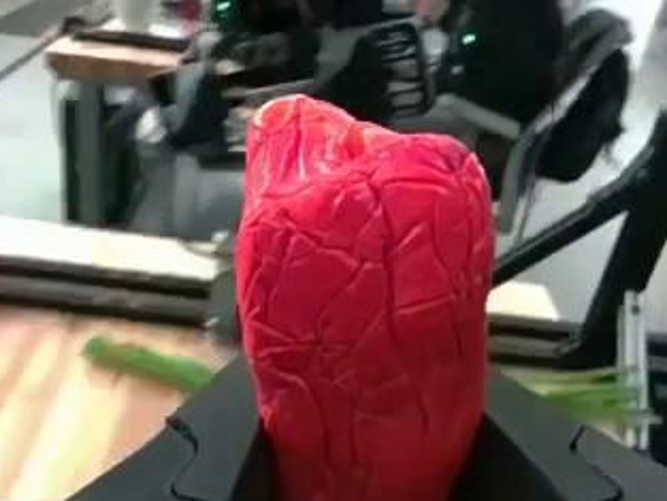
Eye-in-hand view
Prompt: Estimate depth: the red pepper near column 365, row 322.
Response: about 7.3 cm

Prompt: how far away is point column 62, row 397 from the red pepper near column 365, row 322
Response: about 61.4 cm

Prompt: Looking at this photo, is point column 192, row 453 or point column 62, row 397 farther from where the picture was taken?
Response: point column 62, row 397

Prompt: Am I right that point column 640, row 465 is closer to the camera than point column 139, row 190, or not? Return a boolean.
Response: true

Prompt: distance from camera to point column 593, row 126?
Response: about 201.8 cm

